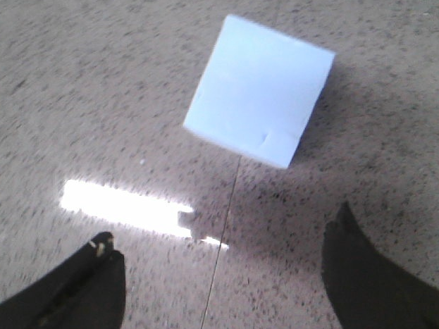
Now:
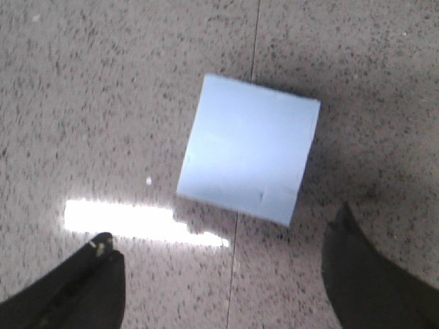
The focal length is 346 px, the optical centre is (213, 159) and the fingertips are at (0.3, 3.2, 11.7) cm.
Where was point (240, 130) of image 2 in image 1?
[253, 71]
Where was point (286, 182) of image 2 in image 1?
[290, 125]
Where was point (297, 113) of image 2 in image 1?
[310, 61]
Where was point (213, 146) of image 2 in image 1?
[224, 84]
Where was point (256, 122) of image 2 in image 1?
[270, 65]
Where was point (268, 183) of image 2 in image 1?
[273, 125]
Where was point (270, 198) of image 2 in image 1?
[273, 139]
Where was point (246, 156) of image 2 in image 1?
[255, 97]
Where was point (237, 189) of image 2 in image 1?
[241, 128]
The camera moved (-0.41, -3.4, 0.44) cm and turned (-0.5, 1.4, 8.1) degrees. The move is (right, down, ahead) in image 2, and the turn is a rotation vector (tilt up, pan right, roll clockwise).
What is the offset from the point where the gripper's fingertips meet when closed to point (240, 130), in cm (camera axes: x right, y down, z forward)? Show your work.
Match in image 1: (253, 71)
Lens distortion: small
With the camera's turn undone = (253, 71) rotated by (0.5, -1.4, -8.1) degrees = (232, 64)
Disparity in y = 64 - 130 = -66 px
Pixels from centre = 64 - 159 = -95 px
Depth = (focal length * move down - pixels from centre * move ahead) / disparity = (346 * (-3.4) - (-95) * 0.44) / (-66) = (-1176.4 - (-41.8)) / (-66) = -1134.6 / (-66) = 17.2 cm
Right of the camera = (x - centre x) * depth / focal length = (240 - 213) * 17.2 / 346 = 1.3 cm
Down from the camera = (y - centre y) * depth / focal length = (130 - 159) * 17.2 / 346 = -1.4 cm
From the fingertips = (right, down, depth) - fingertips = (1.3, -1.4, 17.2) - (0.3, 3.2, 11.7) = (1.0, -4.6, 5.5) cm
Between the fingers? no
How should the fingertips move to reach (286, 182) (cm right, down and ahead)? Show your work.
Match in image 1: (290, 125)
Lens distortion: small
With the camera's turn undone = (290, 125) rotated by (0.5, -1.4, -8.1) degrees = (276, 112)
Disparity in y = 112 - 182 = -70 px
Pixels from centre = 112 - 159 = -47 px
Depth = (focal length * move down - pixels from centre * move ahead) / disparity = (346 * (-3.4) - (-47) * 0.44) / (-70) = (-1176.4 - (-20.68)) / (-70) = -1155.72 / (-70) = 16.5 cm
Right of the camera = (x - centre x) * depth / focal length = (286 - 213) * 16.5 / 346 = 3.5 cm
Down from the camera = (y - centre y) * depth / focal length = (182 - 159) * 16.5 / 346 = 1.1 cm
From the fingertips = (right, down, depth) - fingertips = (3.5, 1.1, 16.5) - (0.3, 3.2, 11.7) = (3.2, -2.1, 4.8) cm
Between the fingers? no
